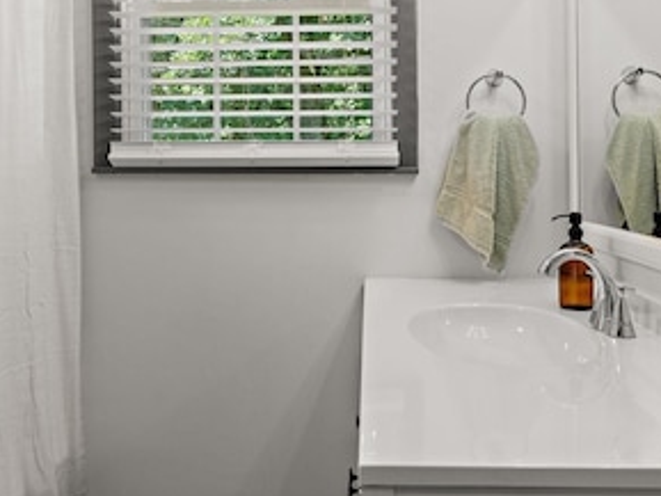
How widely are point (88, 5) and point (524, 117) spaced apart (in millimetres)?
1254

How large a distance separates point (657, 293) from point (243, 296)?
1.09 m

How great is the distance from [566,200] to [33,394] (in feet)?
4.75

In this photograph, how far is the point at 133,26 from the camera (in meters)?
2.10

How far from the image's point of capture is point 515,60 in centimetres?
205

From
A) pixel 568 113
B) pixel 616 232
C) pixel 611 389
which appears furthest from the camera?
pixel 568 113

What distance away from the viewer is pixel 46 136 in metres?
1.91

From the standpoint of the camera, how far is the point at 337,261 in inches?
83.7

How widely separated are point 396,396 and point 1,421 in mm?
1075

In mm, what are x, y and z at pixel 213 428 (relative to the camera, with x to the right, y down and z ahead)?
(-328, 502, 2197)

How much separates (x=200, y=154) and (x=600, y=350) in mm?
1191

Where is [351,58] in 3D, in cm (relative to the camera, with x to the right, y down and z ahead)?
(6, -52, 208)

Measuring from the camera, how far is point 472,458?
0.81 m

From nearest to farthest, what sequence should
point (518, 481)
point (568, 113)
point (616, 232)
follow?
point (518, 481), point (616, 232), point (568, 113)

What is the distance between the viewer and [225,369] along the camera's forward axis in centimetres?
218

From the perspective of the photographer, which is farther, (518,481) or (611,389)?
(611,389)

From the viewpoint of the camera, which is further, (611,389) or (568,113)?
(568,113)

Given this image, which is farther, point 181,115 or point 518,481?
point 181,115

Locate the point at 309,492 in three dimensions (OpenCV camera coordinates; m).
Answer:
(-0.06, 0.68, 2.20)

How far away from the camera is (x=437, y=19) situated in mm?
2055

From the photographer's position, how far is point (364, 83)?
2.08 m

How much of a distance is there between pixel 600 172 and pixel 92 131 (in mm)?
1359

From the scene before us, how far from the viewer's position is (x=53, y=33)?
1937 mm
